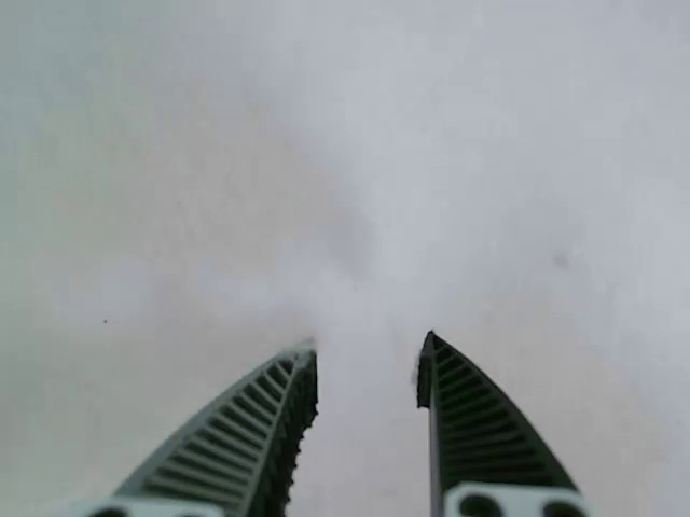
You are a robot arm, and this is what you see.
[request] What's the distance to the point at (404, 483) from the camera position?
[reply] 160 mm
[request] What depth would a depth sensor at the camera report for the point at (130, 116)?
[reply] 141 mm
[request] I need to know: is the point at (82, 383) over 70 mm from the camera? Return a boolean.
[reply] true
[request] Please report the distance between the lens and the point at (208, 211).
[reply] 146 mm
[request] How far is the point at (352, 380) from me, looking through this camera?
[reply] 155 mm
